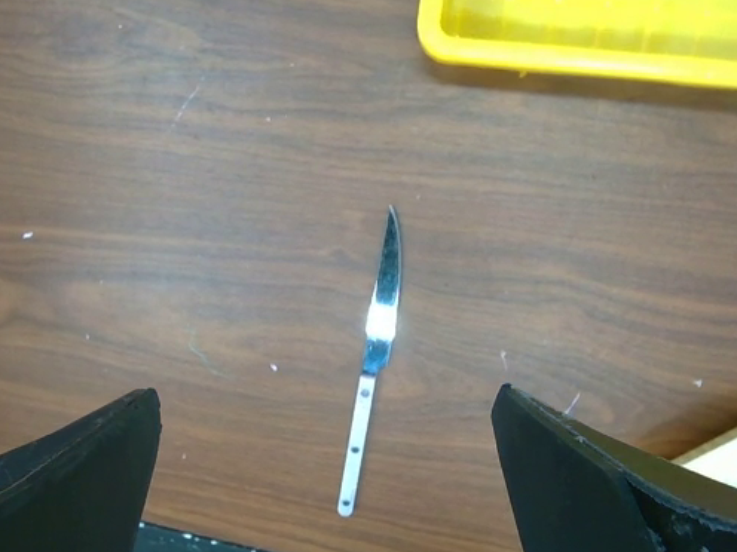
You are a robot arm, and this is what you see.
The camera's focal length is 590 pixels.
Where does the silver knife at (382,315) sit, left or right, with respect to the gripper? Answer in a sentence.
In the photo, the silver knife at (382,315) is found to the right of the gripper.
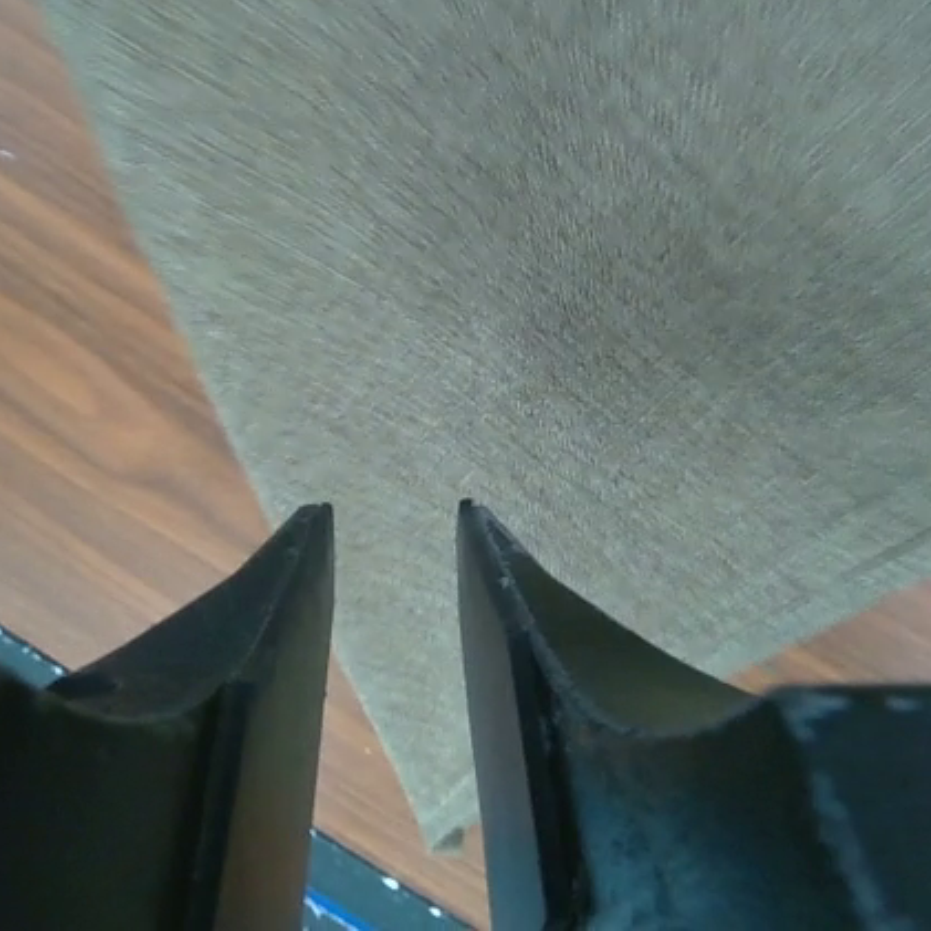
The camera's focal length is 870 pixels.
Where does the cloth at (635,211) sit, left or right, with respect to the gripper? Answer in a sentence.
In the photo, the cloth at (635,211) is found to the right of the gripper.
